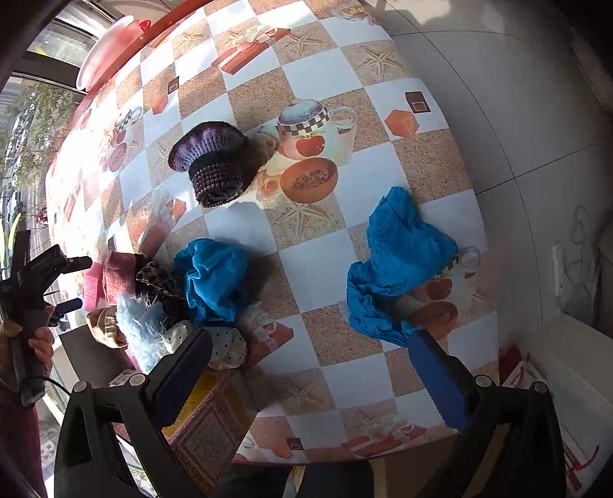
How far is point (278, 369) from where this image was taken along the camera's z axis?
0.236 metres

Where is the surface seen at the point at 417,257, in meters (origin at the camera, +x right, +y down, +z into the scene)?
(0.079, -0.003, 0.159)

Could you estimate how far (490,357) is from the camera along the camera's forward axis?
18.8 cm

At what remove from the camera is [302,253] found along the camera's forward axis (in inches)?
8.39

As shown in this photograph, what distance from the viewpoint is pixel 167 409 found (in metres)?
0.063

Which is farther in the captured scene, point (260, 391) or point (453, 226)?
point (260, 391)

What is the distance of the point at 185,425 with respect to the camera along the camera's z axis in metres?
0.138

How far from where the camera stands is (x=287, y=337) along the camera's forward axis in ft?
0.749

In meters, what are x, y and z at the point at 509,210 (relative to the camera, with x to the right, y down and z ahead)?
(0.742, -0.190, 0.626)

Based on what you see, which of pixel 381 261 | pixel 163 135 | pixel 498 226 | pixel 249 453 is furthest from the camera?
pixel 498 226

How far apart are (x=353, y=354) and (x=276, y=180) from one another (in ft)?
0.600

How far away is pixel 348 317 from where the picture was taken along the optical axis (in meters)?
0.214

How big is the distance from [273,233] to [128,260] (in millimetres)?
166

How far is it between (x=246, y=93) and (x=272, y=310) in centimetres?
23.0

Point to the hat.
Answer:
(213,164)

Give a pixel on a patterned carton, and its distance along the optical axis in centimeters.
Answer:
(215, 425), 16.9 centimeters

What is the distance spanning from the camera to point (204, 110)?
209 millimetres

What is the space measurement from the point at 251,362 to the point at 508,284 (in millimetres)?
932

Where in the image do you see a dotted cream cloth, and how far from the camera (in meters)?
(226, 346), 0.211 meters

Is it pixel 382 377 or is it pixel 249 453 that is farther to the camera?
pixel 249 453
